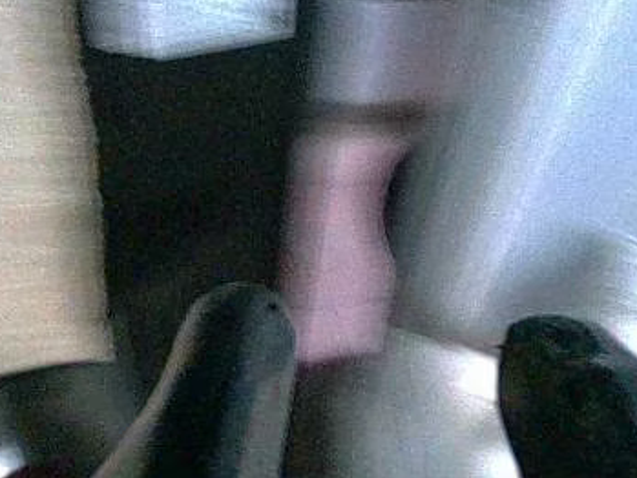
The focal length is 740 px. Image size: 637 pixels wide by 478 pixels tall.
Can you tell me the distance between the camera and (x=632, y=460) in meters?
0.066

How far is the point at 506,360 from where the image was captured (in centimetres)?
9.6

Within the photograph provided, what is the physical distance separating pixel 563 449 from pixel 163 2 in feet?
0.752

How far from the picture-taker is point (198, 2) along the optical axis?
0.272 meters

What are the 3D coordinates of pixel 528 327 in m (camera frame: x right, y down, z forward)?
(0.026, 0.011, 0.093)

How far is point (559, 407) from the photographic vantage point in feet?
0.263

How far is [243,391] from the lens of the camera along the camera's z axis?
0.073 m

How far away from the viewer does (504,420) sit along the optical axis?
0.325 feet

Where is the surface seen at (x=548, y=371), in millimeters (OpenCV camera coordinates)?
(26, 15, 84)

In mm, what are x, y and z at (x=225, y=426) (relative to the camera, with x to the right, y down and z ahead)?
(-9, 17, 67)

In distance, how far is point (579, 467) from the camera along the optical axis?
74 millimetres

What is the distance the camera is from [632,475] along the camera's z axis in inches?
2.58

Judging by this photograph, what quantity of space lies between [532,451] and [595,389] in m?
0.017

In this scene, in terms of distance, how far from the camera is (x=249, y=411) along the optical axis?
0.233 feet
